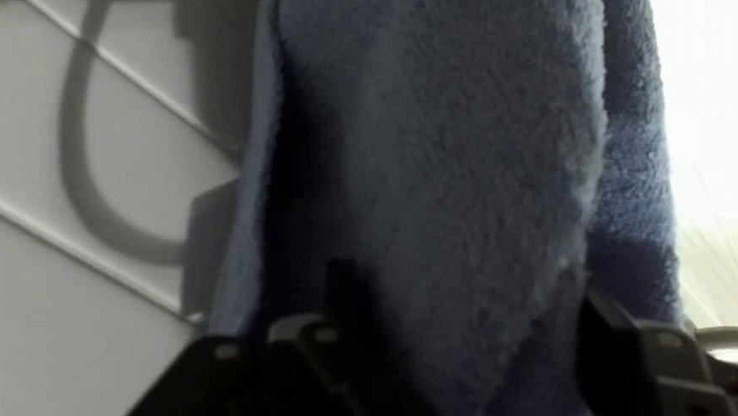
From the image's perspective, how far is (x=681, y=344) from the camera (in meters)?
0.124

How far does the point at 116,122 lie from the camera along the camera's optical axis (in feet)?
0.646

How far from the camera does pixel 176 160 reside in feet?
0.689

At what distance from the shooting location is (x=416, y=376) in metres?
0.128

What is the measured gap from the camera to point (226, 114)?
0.239 metres

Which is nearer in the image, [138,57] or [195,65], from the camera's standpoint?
[138,57]

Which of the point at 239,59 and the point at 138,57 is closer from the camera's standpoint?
the point at 138,57

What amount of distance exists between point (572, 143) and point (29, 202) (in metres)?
0.135

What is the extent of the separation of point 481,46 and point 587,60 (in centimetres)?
2.2

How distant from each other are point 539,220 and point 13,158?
0.135 meters

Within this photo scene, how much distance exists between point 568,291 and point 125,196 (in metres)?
0.130

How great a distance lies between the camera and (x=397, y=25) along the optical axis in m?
0.152

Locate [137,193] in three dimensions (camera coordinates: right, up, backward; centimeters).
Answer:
(-7.2, 0.4, -19.1)

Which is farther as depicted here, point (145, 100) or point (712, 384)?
point (145, 100)

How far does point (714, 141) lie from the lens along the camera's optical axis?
1.451 metres

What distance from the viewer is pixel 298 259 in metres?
0.170

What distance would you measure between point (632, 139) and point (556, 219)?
5.9 cm

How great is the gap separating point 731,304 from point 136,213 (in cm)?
102.0

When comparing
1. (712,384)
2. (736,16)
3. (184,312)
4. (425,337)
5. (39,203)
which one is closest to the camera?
(712,384)

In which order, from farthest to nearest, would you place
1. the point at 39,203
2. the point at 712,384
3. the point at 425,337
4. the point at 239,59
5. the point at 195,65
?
1. the point at 239,59
2. the point at 195,65
3. the point at 39,203
4. the point at 425,337
5. the point at 712,384

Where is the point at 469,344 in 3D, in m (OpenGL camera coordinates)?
(0.020, -0.027, -0.123)

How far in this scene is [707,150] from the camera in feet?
4.808

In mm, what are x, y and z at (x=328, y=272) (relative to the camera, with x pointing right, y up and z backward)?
(-10, -16, -152)
